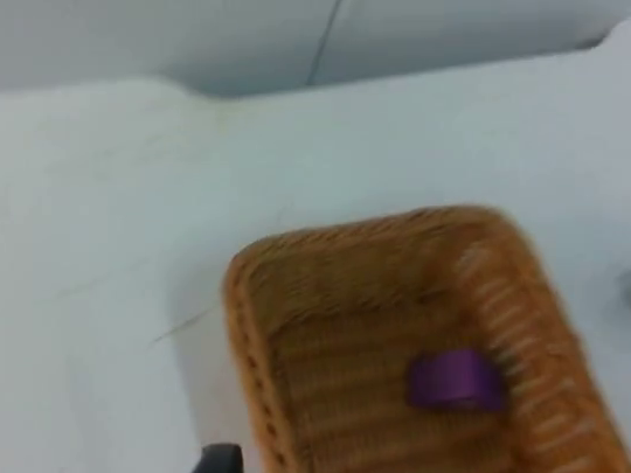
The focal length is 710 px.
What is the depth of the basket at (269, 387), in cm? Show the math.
Real size ~ 19.8 cm
Opposite edges: (254, 431), (589, 373)
Size in pixels = sqrt((589 - 254)**2 + (431 - 373)**2) = 340 px
Distance = focal length * real size / size in pixels = 710 * 19.8 / 340 = 41.3 cm
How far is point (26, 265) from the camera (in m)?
0.45
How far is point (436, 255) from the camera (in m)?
0.47
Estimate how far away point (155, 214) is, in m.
0.48
